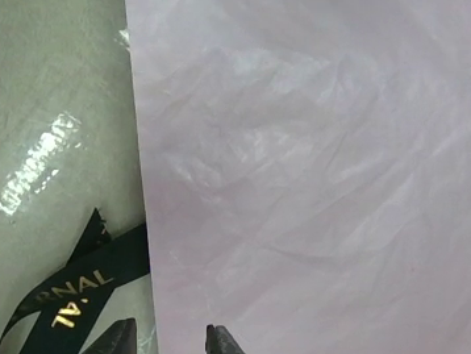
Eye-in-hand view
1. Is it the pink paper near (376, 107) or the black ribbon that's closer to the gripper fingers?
the black ribbon
